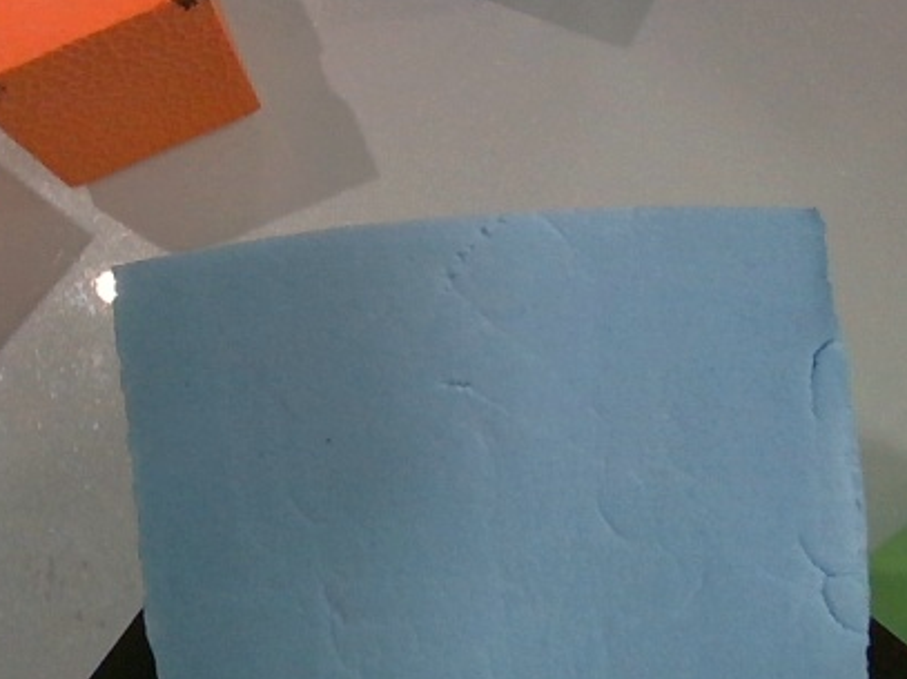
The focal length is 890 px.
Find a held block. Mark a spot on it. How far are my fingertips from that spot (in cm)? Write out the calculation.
Where the fingertips would meet: pixel (440, 478), depth ≈ 10.2 cm
Held block: pixel (498, 499), depth ≈ 6.6 cm
Ahead = object depth − fingertip depth = 6.6 − 10.2 = -3.6 cm
Right of the fingertips ≈ 0.1 cm
Down from the fingertips ≈ -0.6 cm
Straight-line distance = √(ahead² + right² + down²) = √((-3.6)² + 0.1² + (-0.6)²) = 3.7 cm
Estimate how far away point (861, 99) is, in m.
0.23
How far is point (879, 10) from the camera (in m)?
0.24
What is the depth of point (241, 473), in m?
0.07
